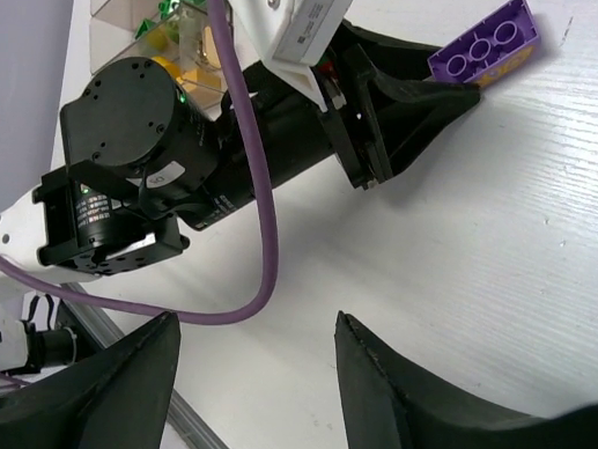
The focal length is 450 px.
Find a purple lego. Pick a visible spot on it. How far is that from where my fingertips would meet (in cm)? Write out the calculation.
Where the fingertips would meet: at (257, 322), depth ≈ 14.9 cm
Purple lego: at (503, 39), depth ≈ 27.5 cm
Ahead = object depth − fingertip depth = 27.5 − 14.9 = 12.6 cm
Right of the fingertips ≈ 14.5 cm
Down from the fingertips ≈ -15.9 cm
Total distance = √(ahead² + right² + down²) = √(12.6² + 14.5² + (-15.9)²) = 24.9 cm
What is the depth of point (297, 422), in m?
0.419
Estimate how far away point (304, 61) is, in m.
0.211
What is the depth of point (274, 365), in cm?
44.0
